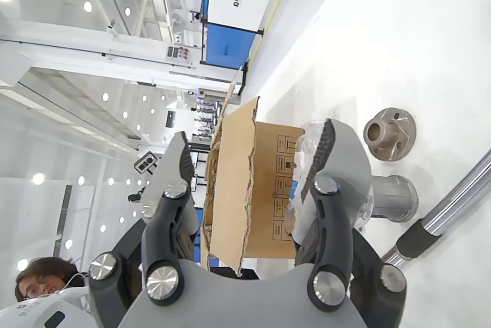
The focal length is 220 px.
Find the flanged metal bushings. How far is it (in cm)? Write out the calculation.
Location: (387, 134)
Opposite edges: (376, 115), (406, 154)
Span in the image = √((406 - 376)² + (154 - 115)²) = 49 px
Real span ≈ 4.6 cm
Distance from the camera = focal length × real span / span in the image = 220 × 4.6 / 49 = 20.7 cm
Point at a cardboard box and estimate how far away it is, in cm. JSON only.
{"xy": [231, 183], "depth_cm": 33.1}
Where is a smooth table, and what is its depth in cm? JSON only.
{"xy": [453, 34], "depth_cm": 16.8}
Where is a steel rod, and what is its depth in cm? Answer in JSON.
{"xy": [477, 169], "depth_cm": 13.8}
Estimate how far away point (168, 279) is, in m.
0.06
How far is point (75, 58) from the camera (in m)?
3.38
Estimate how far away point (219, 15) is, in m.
3.58
